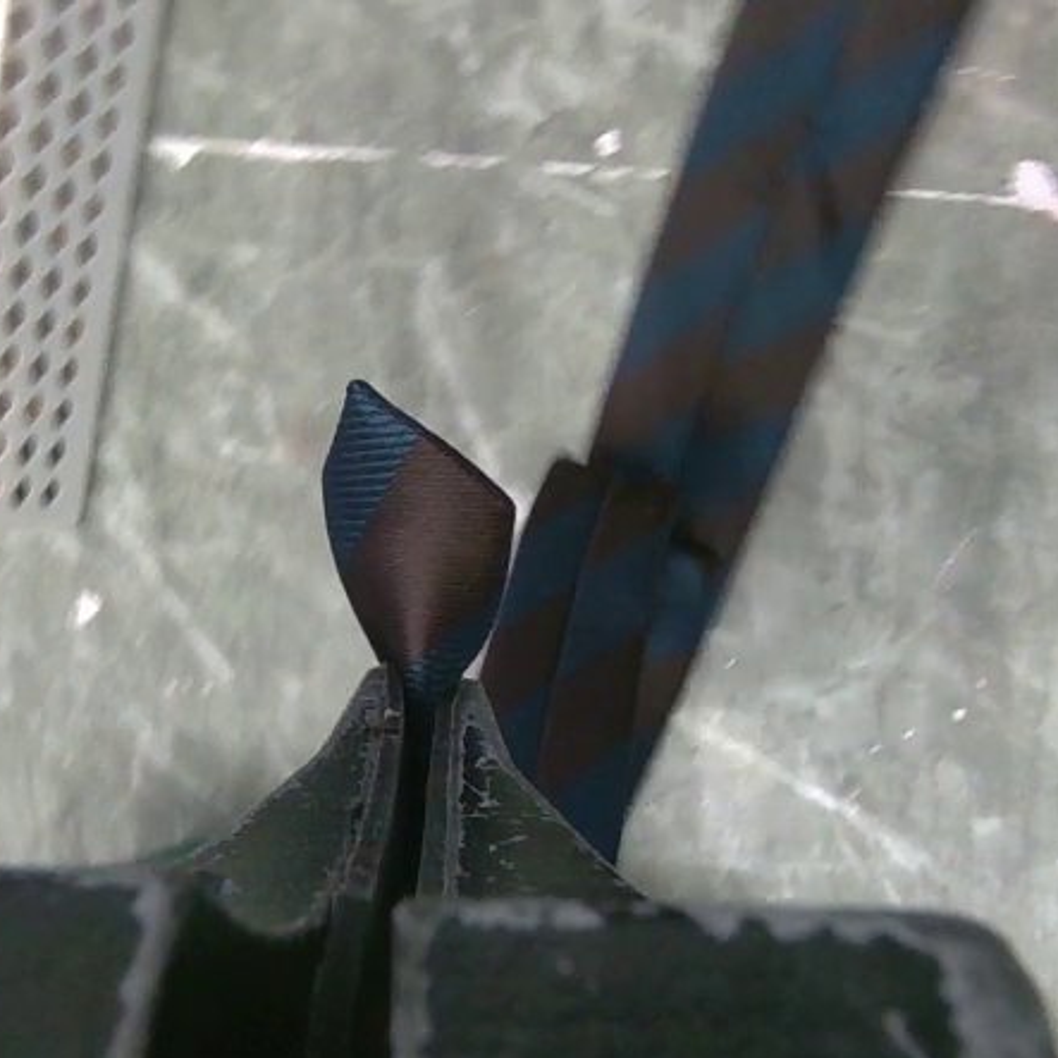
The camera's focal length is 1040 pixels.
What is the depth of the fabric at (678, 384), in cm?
32.8
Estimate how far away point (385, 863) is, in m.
0.084
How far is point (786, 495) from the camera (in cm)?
32.1
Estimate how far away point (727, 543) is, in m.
0.326
